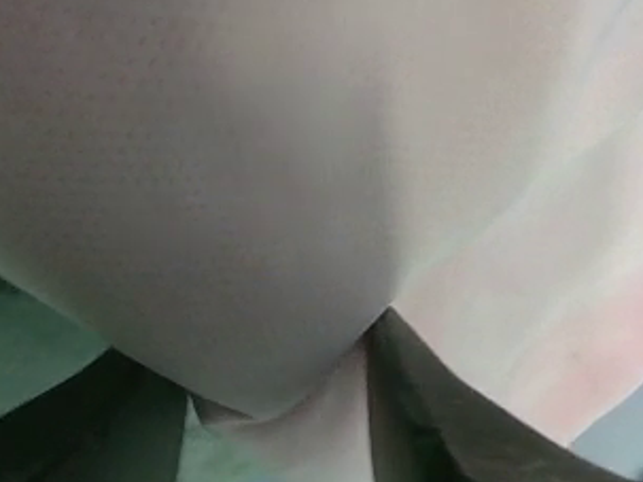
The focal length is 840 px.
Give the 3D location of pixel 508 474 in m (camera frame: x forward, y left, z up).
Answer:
(0.075, -0.017, -0.021)

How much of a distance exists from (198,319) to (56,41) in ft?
0.15

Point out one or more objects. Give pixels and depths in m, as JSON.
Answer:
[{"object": "light pink t-shirt", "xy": [247, 30], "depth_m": 0.075}]

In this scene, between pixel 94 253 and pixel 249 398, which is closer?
pixel 94 253

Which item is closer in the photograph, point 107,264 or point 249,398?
point 107,264

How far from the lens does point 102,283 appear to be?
8.9 cm

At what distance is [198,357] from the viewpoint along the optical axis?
4.29 inches

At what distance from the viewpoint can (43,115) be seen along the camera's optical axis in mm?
70

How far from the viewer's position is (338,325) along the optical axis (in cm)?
12.2

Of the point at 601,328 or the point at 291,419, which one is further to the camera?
the point at 601,328

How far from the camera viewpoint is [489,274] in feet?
0.55

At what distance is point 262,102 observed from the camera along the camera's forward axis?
0.269 ft

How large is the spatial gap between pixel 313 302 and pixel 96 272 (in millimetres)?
34

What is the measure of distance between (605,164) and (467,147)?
0.07 m

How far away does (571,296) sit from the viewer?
20.2 cm

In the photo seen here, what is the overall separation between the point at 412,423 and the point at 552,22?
5.3 centimetres

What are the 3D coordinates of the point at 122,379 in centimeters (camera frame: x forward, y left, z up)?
(10.4, 2.5, -1.7)

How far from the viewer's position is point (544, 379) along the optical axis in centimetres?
23.4
